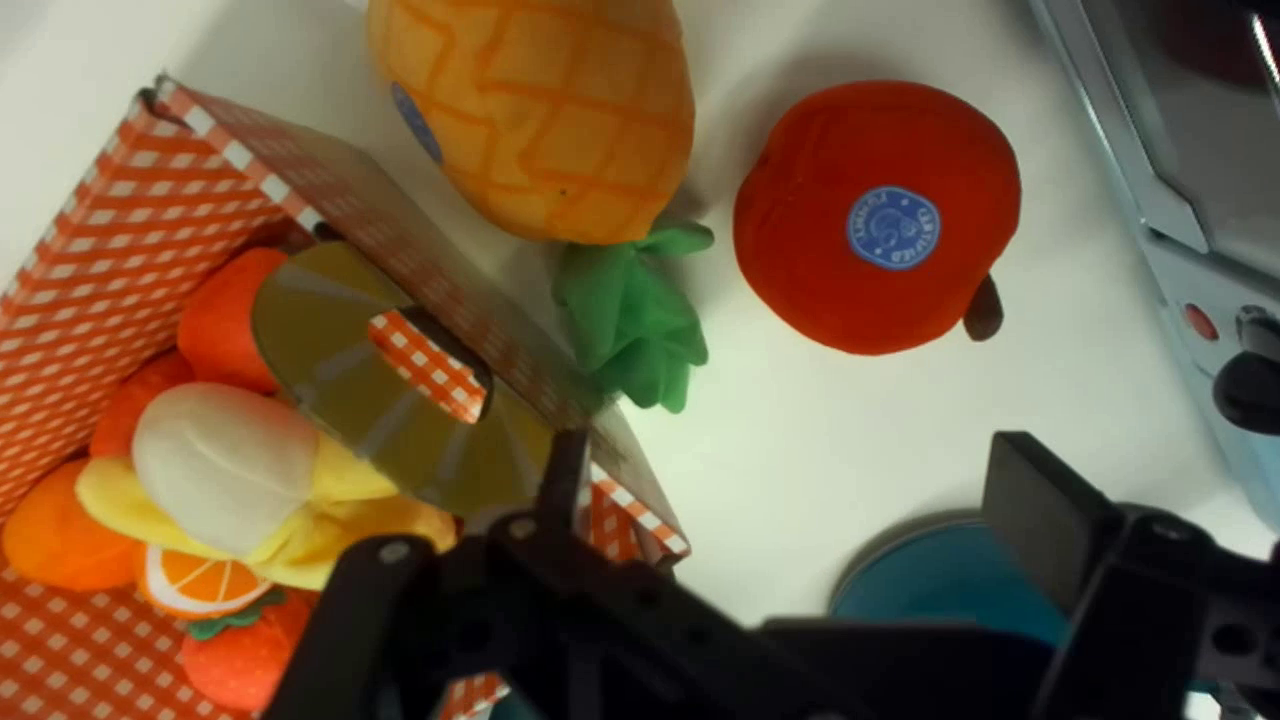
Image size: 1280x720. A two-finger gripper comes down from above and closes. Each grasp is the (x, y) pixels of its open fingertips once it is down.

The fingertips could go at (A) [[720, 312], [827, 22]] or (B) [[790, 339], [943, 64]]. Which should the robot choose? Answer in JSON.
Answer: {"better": "B", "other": "slips"}

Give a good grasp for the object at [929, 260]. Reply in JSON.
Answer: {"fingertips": [[749, 306], [997, 98]]}

